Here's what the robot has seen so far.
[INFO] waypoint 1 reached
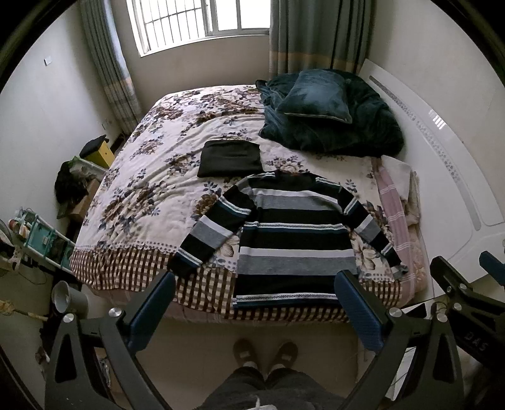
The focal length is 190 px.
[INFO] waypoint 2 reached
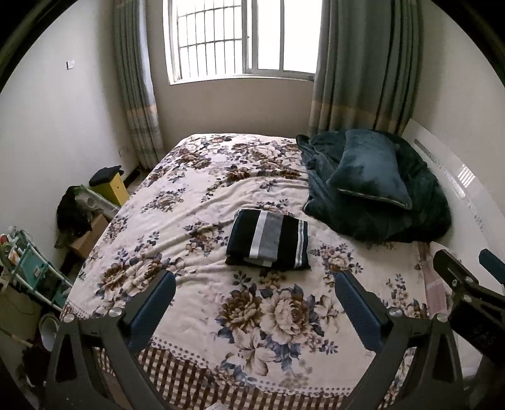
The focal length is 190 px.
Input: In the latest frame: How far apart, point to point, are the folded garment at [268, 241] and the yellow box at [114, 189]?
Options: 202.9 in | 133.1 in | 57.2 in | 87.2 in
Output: 57.2 in
